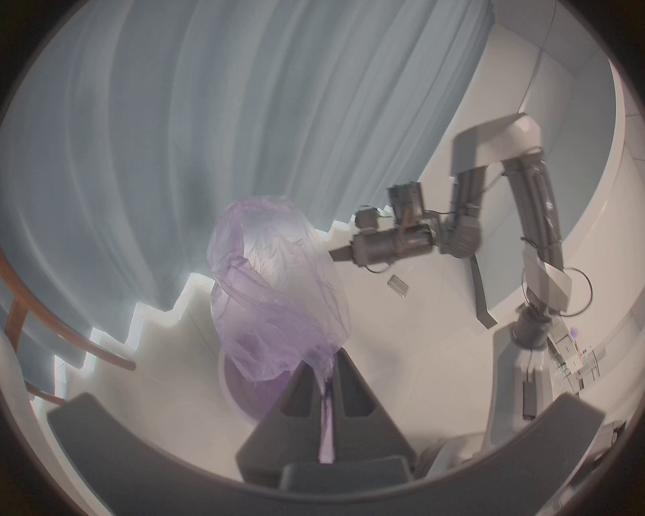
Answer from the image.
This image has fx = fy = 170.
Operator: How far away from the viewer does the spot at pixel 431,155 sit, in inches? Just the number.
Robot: 56.9
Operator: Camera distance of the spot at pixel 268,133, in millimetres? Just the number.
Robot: 368
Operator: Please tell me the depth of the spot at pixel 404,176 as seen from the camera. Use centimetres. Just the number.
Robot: 126.3
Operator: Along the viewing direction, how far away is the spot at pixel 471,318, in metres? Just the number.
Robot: 0.876
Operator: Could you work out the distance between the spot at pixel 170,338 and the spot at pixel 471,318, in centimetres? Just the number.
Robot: 149.6
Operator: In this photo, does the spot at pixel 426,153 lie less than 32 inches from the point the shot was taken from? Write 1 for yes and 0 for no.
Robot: 0
